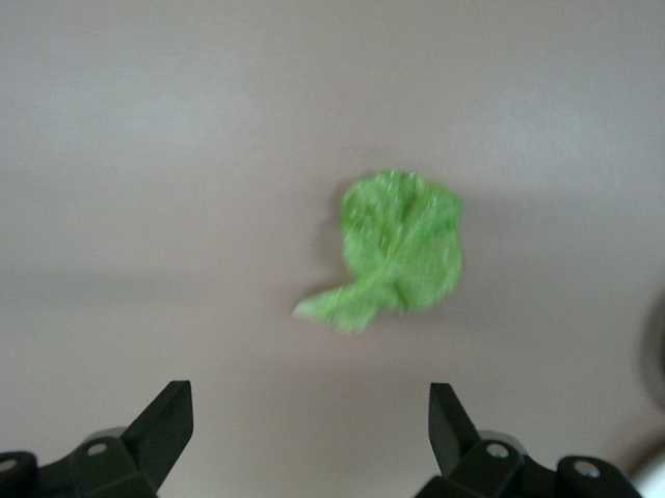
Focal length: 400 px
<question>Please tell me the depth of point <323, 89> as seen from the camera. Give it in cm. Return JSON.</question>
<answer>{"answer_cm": 33}</answer>
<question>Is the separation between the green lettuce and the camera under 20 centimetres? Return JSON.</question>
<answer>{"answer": false}</answer>
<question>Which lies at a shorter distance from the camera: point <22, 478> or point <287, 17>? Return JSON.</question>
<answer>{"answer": "point <22, 478>"}</answer>
